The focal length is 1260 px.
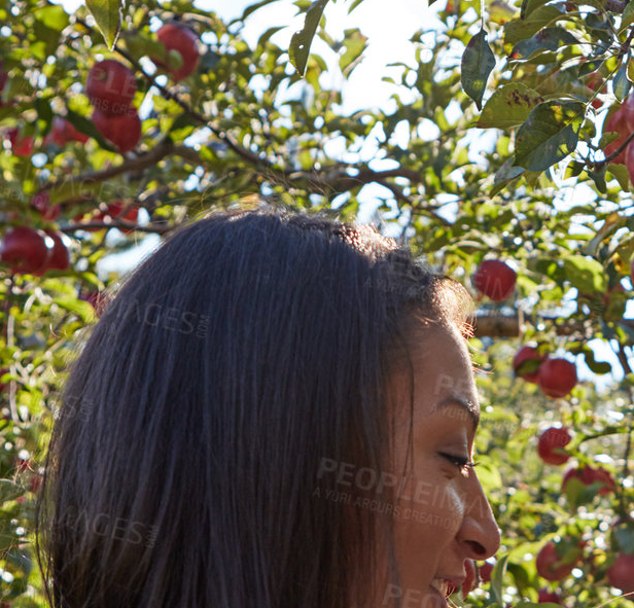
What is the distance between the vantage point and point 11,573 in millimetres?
2125

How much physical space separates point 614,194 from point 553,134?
89cm

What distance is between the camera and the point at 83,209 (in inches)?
132

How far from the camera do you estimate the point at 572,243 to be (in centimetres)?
265

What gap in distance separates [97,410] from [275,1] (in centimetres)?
140

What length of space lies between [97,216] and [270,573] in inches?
97.2

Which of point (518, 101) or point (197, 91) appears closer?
point (518, 101)

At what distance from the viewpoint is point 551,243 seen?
2.73 m

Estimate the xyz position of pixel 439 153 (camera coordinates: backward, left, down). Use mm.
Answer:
(-2830, -272, -329)

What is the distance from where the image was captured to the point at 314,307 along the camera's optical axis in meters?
1.23

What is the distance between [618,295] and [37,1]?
1.43 metres

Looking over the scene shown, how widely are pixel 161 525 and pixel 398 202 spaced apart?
191 centimetres

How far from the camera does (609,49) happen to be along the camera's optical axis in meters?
1.41

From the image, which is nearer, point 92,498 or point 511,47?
point 92,498

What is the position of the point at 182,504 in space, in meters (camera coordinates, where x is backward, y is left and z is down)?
(-1.16, 0.12, 0.19)

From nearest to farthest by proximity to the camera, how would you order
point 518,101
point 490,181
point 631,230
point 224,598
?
point 224,598, point 518,101, point 631,230, point 490,181

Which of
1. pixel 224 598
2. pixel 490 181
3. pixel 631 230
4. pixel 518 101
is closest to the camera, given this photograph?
pixel 224 598

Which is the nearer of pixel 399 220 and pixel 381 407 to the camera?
pixel 381 407

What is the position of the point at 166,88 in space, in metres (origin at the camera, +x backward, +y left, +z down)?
(-2.99, 0.35, -0.49)

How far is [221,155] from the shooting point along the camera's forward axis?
124 inches

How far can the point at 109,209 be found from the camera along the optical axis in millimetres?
3472

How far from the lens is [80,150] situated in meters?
3.50

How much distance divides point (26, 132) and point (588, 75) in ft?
5.98
